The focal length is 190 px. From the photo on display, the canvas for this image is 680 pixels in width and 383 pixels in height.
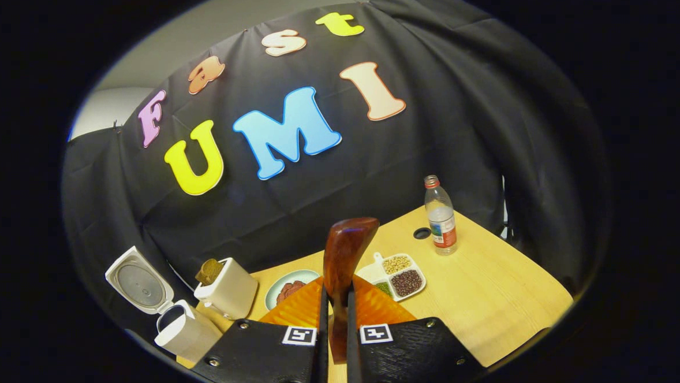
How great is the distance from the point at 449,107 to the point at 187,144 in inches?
43.87

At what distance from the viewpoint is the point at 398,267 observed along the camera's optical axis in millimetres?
396

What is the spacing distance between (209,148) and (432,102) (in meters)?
0.924

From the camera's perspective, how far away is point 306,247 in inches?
29.76

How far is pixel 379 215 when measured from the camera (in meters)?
0.730

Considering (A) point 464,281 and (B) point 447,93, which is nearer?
(A) point 464,281

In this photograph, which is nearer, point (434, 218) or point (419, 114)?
point (434, 218)

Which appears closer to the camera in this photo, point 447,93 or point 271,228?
point 447,93

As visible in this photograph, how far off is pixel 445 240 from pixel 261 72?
3.054 ft

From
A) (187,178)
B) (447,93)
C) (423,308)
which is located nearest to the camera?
(423,308)

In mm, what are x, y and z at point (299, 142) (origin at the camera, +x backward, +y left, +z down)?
(-661, 151, -206)

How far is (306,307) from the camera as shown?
0.086m

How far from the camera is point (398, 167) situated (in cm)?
68.4

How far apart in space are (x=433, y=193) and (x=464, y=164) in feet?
1.346

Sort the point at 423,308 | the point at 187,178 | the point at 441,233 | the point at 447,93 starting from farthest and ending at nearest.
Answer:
the point at 187,178, the point at 447,93, the point at 441,233, the point at 423,308

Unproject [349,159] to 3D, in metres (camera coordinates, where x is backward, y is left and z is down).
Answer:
(-0.679, -0.035, -0.136)

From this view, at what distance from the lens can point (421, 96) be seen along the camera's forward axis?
592 mm

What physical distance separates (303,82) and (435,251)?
0.786 meters

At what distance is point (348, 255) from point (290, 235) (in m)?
0.700

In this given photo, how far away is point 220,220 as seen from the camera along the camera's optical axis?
698 millimetres

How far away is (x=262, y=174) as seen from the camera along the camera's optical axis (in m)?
0.675

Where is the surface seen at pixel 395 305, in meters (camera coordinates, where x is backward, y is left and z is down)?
(-0.086, -0.033, 0.075)

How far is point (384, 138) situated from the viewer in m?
0.661
